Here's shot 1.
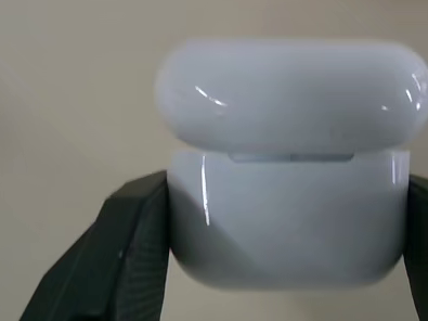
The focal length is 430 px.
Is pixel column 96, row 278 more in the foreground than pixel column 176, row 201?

Yes.

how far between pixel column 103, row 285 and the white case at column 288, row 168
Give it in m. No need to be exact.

About 0.04 m.

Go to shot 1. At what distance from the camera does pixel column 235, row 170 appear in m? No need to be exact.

About 0.08 m.

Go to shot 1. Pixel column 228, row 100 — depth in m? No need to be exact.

About 0.08 m.

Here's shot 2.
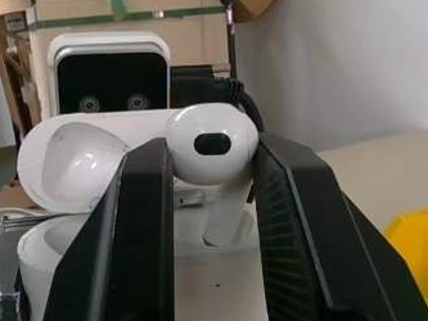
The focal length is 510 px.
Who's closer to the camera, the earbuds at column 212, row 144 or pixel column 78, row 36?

The earbuds at column 212, row 144.

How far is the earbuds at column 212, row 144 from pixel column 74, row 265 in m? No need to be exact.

About 0.04 m.

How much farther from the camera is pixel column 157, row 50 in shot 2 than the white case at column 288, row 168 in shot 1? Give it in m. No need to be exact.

0.11 m.

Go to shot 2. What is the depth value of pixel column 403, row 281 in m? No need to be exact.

About 0.06 m.

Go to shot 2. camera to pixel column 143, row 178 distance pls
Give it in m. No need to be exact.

About 0.07 m.

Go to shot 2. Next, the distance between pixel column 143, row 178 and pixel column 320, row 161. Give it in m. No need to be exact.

About 0.03 m.

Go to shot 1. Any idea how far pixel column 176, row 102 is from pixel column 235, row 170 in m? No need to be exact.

About 0.02 m.

